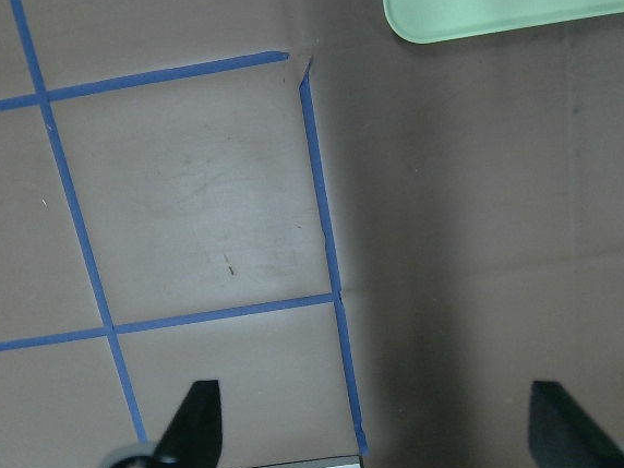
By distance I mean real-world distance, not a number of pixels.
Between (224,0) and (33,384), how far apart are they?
43.4 centimetres

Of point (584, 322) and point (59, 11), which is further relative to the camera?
point (584, 322)

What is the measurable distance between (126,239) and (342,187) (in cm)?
21.6

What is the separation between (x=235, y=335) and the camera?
0.520 m

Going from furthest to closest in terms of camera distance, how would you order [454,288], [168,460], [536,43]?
[454,288] > [536,43] > [168,460]

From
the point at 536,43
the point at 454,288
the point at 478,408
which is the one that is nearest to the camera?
the point at 536,43

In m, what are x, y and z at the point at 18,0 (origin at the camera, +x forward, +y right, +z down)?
(0.443, -0.257, -0.204)

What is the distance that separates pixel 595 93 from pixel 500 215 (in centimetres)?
13.8

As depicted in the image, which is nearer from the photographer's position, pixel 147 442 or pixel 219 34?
pixel 219 34

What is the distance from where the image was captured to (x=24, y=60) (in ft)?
1.496

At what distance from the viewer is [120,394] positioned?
54.0 cm

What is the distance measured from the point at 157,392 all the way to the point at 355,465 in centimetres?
22.7

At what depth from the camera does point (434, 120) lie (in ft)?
1.516

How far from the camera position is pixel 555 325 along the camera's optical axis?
51.1 cm

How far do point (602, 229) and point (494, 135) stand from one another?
0.475 feet

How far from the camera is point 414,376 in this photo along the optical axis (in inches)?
20.82

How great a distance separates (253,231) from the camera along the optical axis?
0.492 metres

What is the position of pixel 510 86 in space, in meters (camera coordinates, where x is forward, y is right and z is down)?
(0.453, 0.180, -0.134)

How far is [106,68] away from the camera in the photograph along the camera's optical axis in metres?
0.456

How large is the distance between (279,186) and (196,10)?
0.170 metres

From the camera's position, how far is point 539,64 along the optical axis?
0.448 metres

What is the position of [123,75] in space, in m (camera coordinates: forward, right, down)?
(0.457, -0.170, -0.143)

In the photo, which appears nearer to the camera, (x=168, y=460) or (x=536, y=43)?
(x=168, y=460)
